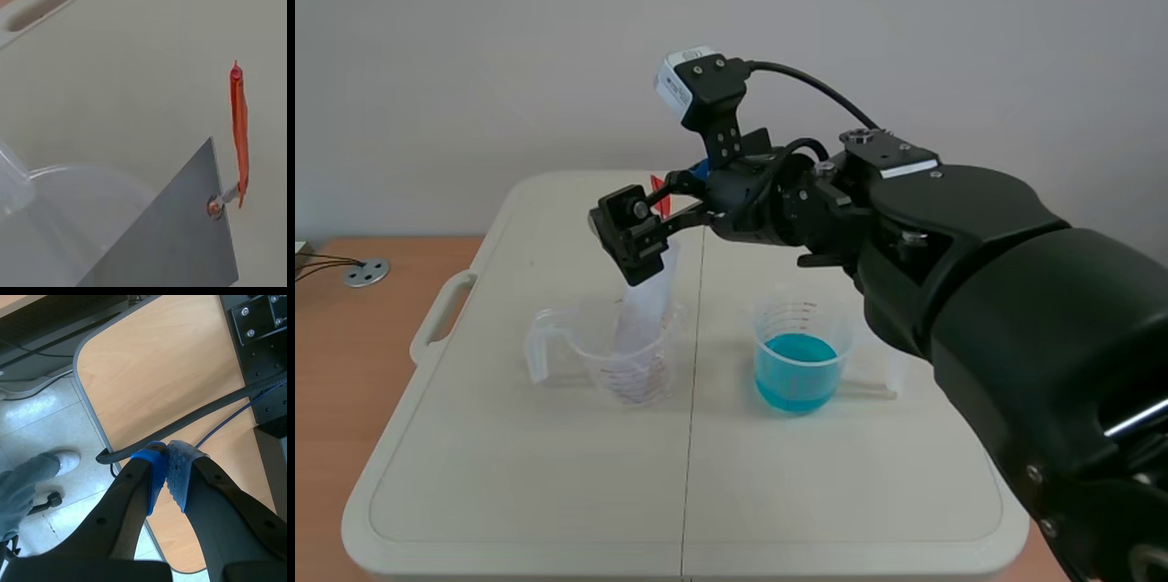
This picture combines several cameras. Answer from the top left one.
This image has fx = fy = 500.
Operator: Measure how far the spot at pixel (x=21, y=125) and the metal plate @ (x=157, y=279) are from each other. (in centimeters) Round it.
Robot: Best guess: 18 cm.
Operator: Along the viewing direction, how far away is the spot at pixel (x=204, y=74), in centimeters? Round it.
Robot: Approximately 31 cm.
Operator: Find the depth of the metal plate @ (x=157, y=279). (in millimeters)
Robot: Depth: 173 mm.
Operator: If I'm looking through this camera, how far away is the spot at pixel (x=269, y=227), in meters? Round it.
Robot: Roughly 0.26 m from the viewpoint.
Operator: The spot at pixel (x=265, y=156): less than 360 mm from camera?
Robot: yep
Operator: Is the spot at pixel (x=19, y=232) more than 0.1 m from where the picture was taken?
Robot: yep
